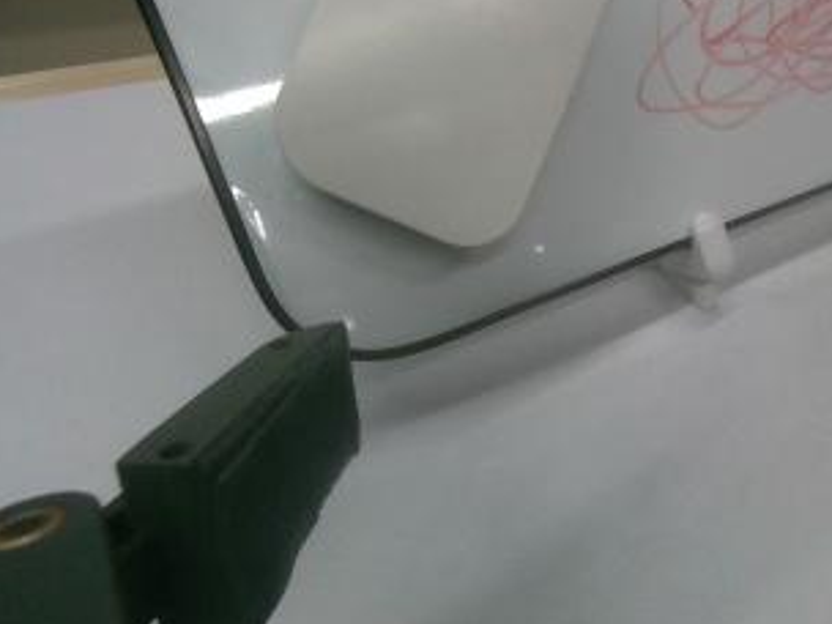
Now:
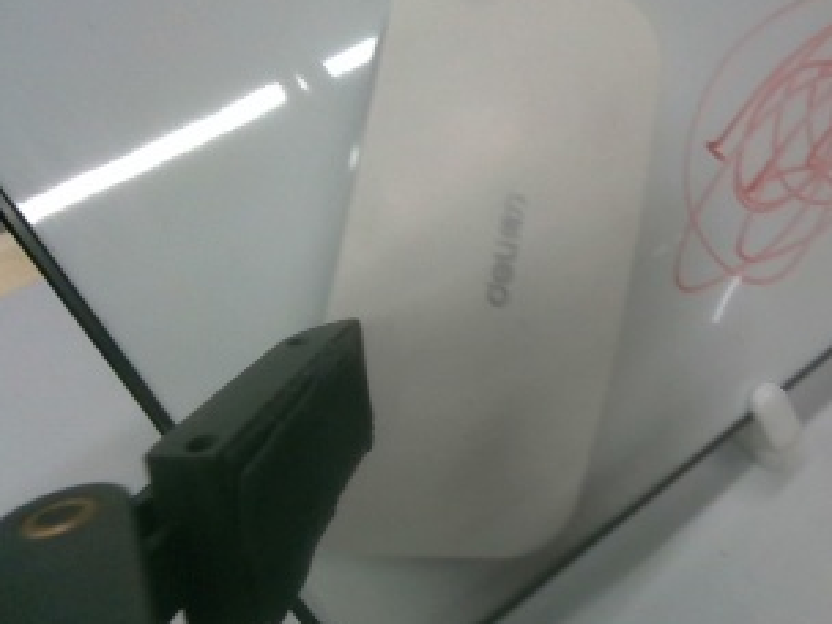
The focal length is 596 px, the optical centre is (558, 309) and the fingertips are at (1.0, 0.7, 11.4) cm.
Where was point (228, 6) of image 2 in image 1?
out of view
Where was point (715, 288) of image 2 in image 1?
[672, 116]
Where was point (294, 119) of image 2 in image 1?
out of view
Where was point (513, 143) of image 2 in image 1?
out of view
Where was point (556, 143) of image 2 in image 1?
out of view
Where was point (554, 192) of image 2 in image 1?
out of view
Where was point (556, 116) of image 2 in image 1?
out of view
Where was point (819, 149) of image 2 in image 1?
[778, 30]
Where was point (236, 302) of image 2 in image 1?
out of view
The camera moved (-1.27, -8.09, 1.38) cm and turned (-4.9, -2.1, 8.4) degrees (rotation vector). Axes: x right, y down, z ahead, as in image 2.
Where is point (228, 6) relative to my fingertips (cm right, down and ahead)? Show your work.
In image 1: out of view, so can't triangulate
Depth by eye ~ 12.5 cm
Right of the camera = (x - centre x) * depth / focal length = (228 - 558) * 12.5 / 596 = -6.9 cm
Down from the camera = (y - centre y) * depth / focal length = (6 - 309) * 12.5 / 596 = -6.4 cm
From the fingertips = (right, down, depth) - fingertips = (-6.9, -6.4, 12.5) - (1.0, 0.7, 11.4) = (-7.9, -7.1, 1.1) cm
Between the fingers? no
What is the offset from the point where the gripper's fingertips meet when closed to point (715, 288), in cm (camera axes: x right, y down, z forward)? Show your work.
In image 1: (672, 116)
Lens distortion: small
Without the rotation = (672, 116) rotated by (4.9, 2.1, -8.4) degrees = (664, 39)
Disparity in y = 39 - 288 = -249 px
Pixels from centre = 39 - 309 = -270 px
Depth = (focal length * move down - pixels from centre * move ahead) / disparity = (596 * (-8.09) - (-270) * 1.38) / (-249) = (-4821.64 - (-372.6)) / (-249) = -4449.04 / (-249) = 17.9 cm
Right of the camera = (x - centre x) * depth / focal length = (715 - 558) * 17.9 / 596 = 4.7 cm
Down from the camera = (y - centre y) * depth / focal length = (288 - 309) * 17.9 / 596 = -0.6 cm
From the fingertips = (right, down, depth) - fingertips = (4.7, -0.6, 17.9) - (1.0, 0.7, 11.4) = (3.7, -1.3, 6.5) cm
Between the fingers? no
